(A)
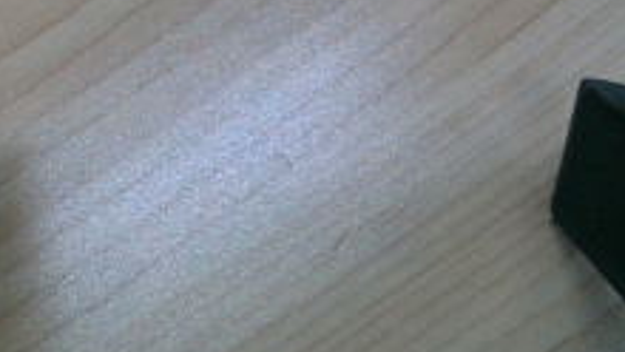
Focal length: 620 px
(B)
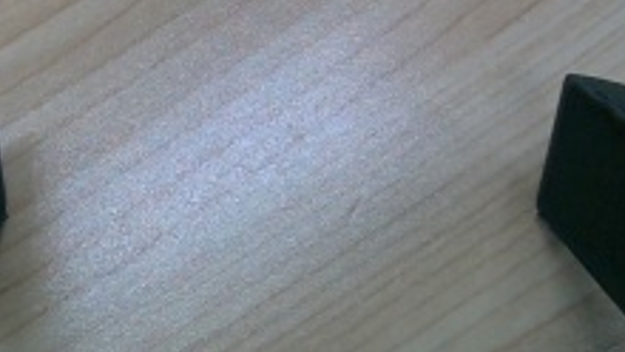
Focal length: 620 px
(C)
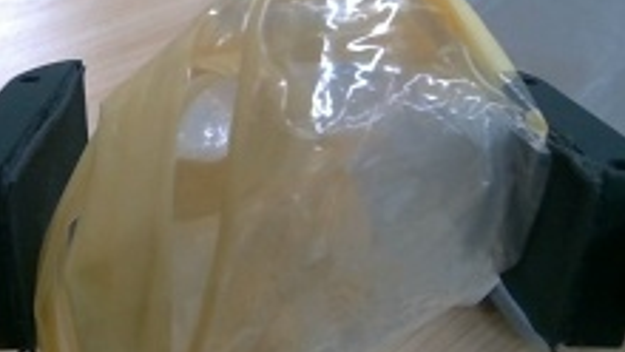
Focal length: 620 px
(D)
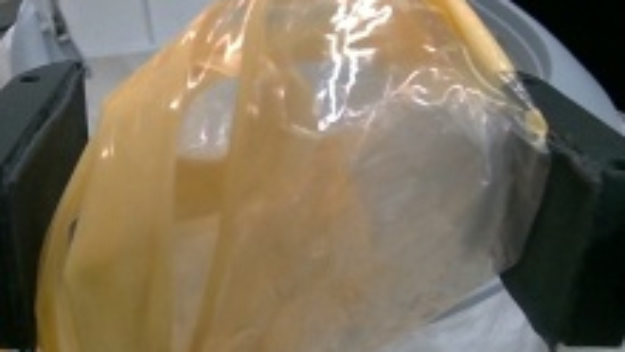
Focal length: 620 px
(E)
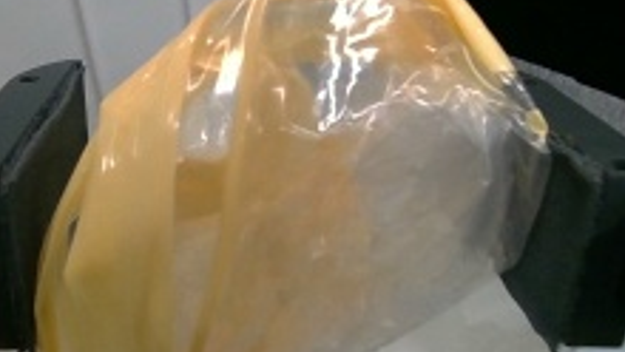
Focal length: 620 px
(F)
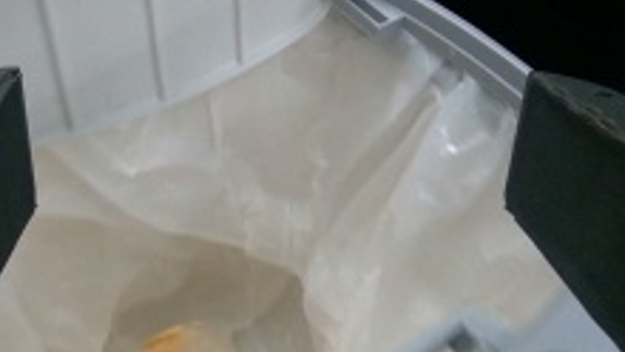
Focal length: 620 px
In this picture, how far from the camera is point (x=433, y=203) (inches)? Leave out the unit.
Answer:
8.8
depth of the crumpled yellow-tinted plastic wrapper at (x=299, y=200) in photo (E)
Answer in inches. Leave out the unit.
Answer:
3.2
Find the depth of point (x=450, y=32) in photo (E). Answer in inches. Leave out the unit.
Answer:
3.6
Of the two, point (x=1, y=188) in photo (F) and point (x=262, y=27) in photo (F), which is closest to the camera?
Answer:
point (x=1, y=188) in photo (F)
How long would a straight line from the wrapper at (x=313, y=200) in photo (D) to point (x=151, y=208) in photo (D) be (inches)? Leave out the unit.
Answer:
0.8
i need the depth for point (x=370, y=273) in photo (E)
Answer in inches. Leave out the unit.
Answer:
3.5
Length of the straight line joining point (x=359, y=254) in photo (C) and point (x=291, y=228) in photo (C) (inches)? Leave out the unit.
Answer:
0.4
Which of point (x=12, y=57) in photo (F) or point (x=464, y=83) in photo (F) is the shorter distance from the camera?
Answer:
point (x=12, y=57) in photo (F)
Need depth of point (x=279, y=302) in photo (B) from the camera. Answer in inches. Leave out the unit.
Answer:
3.7
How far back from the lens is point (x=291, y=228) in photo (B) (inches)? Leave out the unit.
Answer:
3.8
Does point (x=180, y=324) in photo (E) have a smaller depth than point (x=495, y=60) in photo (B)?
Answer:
Yes.
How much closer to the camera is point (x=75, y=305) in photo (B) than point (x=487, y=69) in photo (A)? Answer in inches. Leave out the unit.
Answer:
0.8
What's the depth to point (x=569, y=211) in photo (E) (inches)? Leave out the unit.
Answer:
3.4
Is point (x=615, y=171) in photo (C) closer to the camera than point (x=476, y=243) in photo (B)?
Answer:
Yes.
